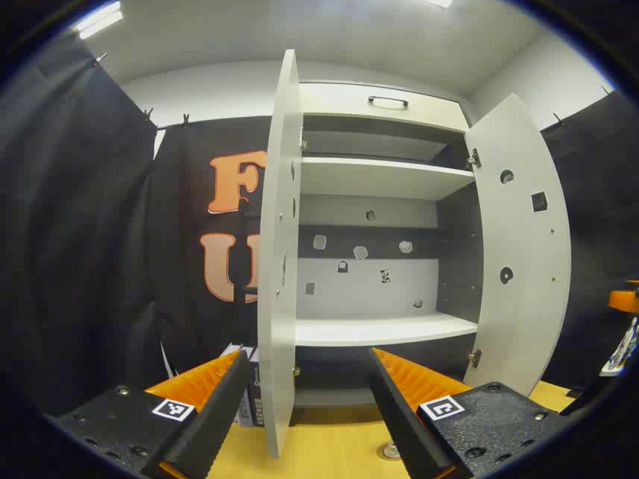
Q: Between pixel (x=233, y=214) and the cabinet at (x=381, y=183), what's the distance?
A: 59.3 cm
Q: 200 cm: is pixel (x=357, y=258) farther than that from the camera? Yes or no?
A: No
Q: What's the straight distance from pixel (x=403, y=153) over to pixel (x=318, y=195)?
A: 36.2 cm
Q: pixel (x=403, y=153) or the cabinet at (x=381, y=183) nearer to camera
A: The cabinet at (x=381, y=183)
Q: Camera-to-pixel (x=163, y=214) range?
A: 86.1 cm
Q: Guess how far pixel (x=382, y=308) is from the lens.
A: 76.5 cm
